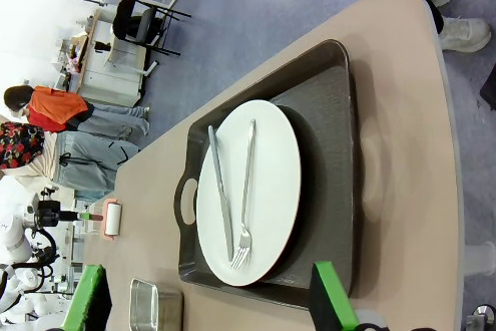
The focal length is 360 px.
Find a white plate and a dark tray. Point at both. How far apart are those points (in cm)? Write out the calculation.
White plate: pixel (274, 186), depth ≈ 45.2 cm
Dark tray: pixel (312, 89), depth ≈ 43.7 cm
Offset across the image ≈ 13.0 cm
Depth offset = 45.2 - 43.7 = 1.5 cm
Straight-line distance = √(offset across the image² + depth offset²) = √(13.0² + 1.5²) = 13.1 cm
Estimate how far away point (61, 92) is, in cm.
378.5
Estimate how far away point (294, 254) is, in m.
0.422
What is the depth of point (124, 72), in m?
4.214
